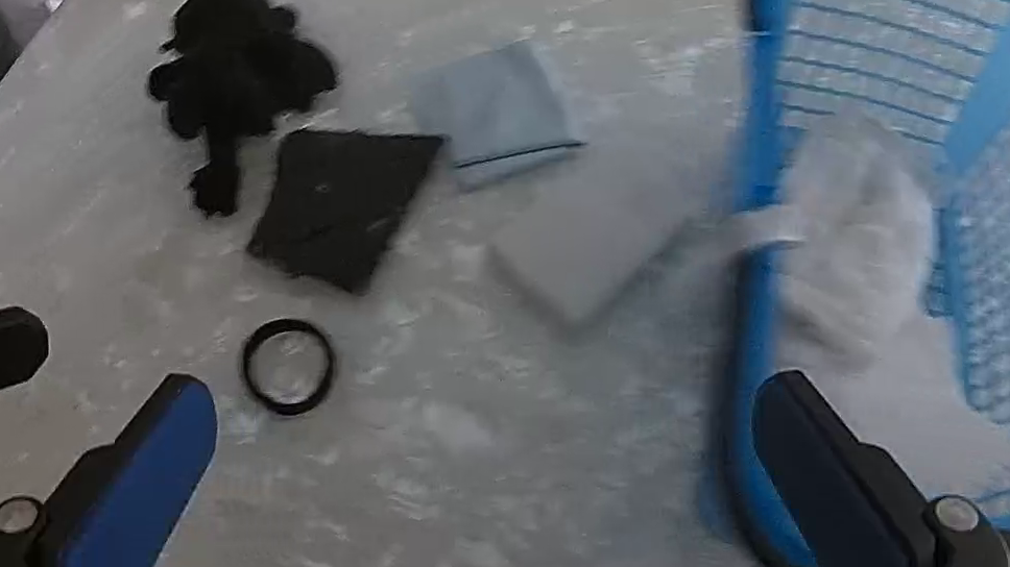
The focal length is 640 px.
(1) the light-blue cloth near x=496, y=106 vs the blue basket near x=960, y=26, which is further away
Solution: The light-blue cloth
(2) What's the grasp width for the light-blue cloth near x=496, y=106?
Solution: About 0.071 m
